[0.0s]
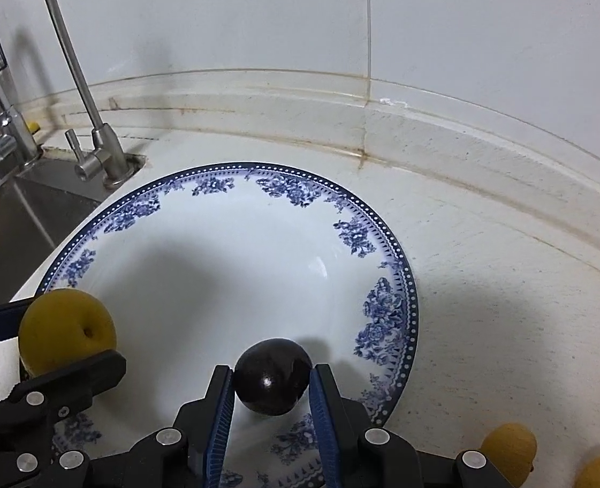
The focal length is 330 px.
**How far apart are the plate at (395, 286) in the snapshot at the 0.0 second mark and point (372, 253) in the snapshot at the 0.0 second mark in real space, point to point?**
0.024 metres

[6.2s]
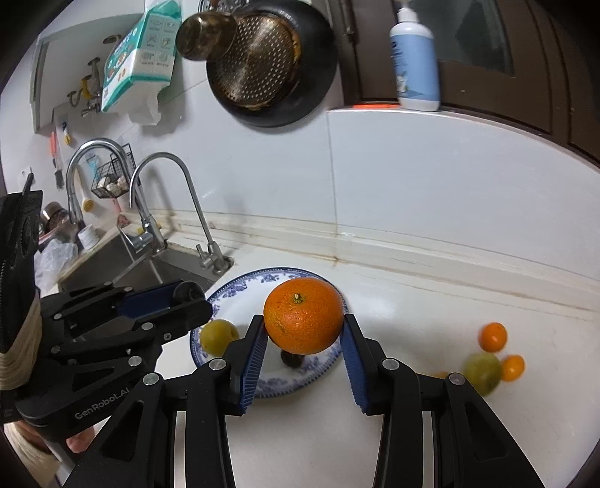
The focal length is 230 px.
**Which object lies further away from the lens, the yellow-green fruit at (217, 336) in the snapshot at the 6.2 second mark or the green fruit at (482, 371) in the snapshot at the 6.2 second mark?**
the yellow-green fruit

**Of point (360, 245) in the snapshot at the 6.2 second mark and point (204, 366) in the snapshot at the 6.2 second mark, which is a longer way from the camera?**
point (360, 245) in the snapshot at the 6.2 second mark

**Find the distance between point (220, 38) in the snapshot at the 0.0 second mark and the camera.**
0.245 metres

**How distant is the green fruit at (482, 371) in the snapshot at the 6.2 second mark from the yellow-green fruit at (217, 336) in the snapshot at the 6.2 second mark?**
0.292 metres

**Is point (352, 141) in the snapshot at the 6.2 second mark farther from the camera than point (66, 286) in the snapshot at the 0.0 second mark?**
yes

